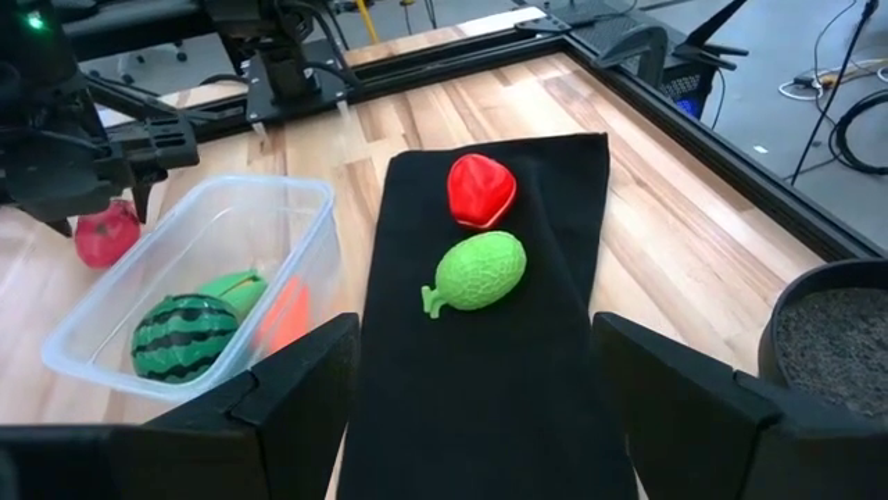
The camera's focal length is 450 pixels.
Query: Can I get the width of the red strawberry-like fruit at (x=482, y=186)? Measure in centimetres.
Result: 5.5
Query: How far do you reckon the red strawberry-like fruit at (x=482, y=186) is from the dark striped green melon at (x=183, y=334)? Measure in centimetres.
Result: 23.3
Query: Depth-wise, the red strawberry-like fruit at (x=482, y=186) or the dark striped green melon: which comes first?
Result: dark striped green melon
